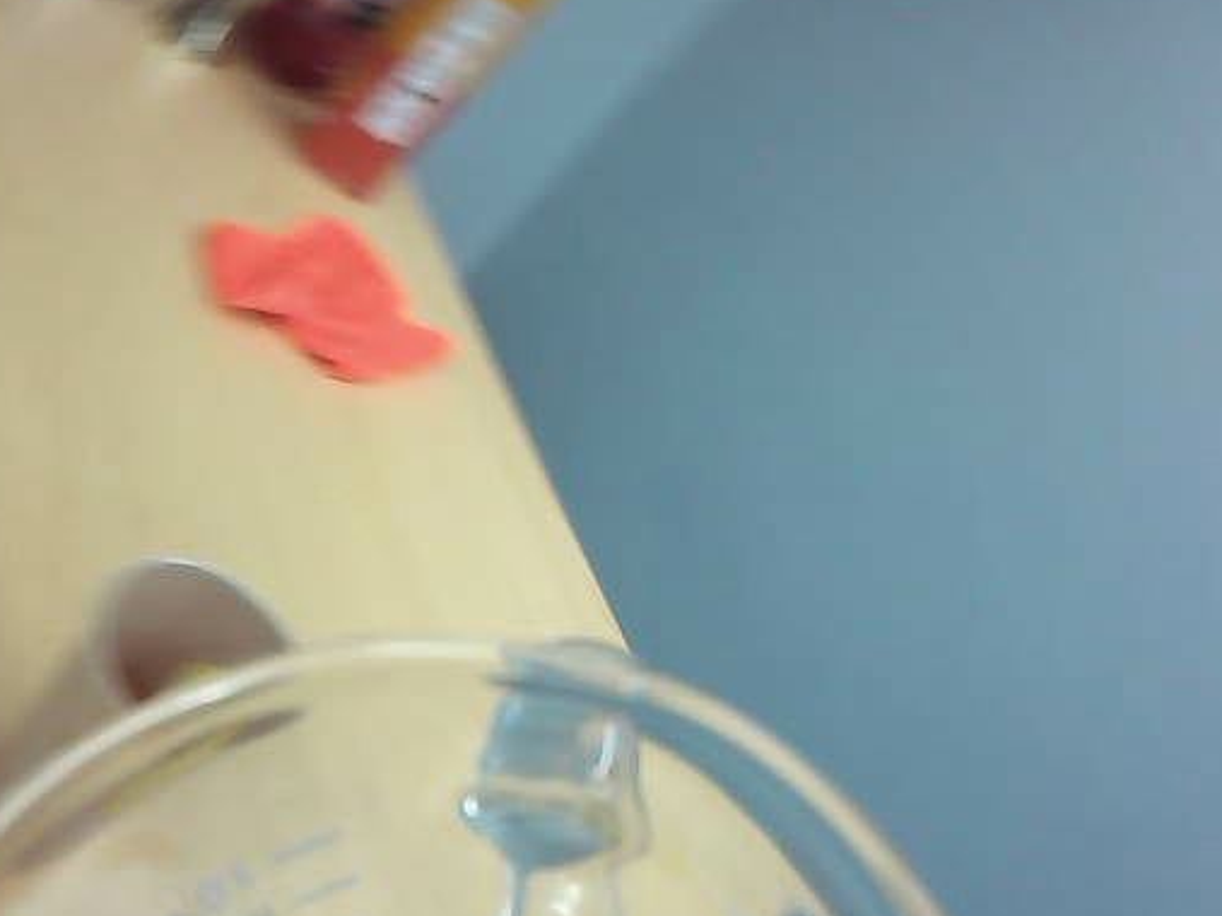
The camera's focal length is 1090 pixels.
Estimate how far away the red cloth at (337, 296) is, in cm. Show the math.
Physical span: about 16.2 cm
Edge pixels: (224, 224), (437, 360)
Span in the image = sqrt((437 - 224)^2 + (360 - 224)^2) = 253 px
Distance = focal length * physical span / span in the image = 1090 * 16.2 / 253 = 69.8 cm
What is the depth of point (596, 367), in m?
2.259
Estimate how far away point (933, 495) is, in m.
1.674
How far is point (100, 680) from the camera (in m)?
0.323
